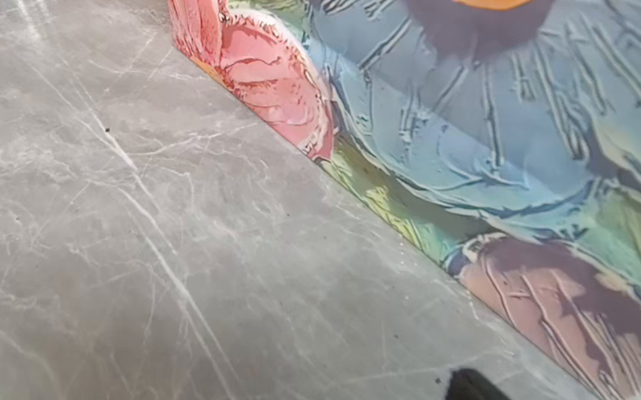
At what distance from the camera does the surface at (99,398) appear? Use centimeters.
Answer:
Around 15.7 cm.
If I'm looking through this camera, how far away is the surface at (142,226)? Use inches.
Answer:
Around 7.5 in.
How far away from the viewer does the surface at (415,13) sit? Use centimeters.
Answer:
Around 12.5 cm.
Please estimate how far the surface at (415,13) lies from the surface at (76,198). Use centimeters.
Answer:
Around 14.7 cm.
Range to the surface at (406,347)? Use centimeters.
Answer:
Around 17.7 cm.
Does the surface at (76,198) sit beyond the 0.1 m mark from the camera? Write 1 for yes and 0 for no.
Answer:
1
